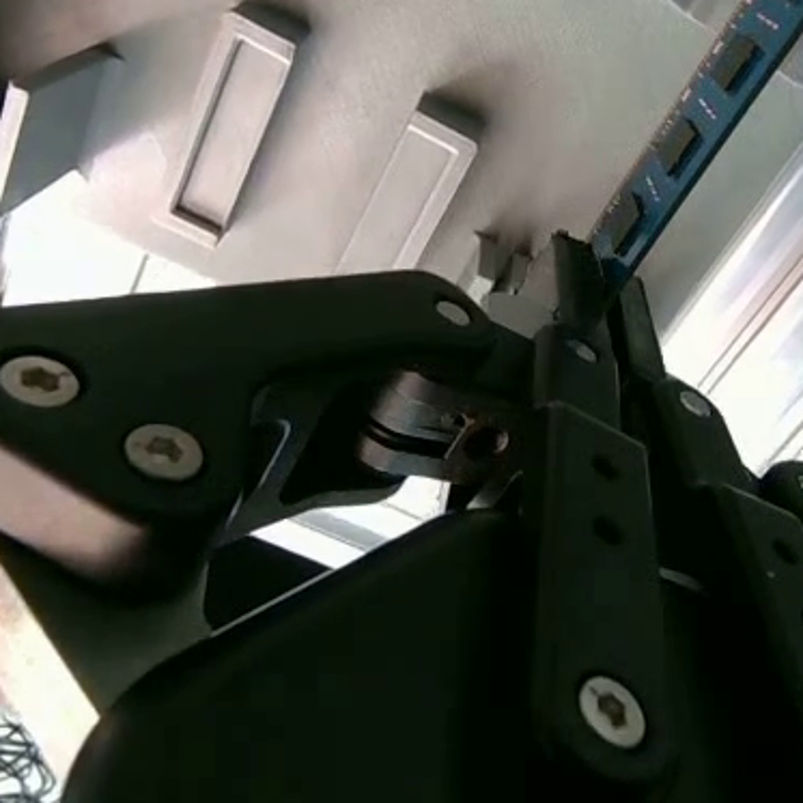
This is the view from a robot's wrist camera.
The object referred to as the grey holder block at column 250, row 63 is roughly 6.0 cm long.
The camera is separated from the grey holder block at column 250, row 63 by 19.8 cm.
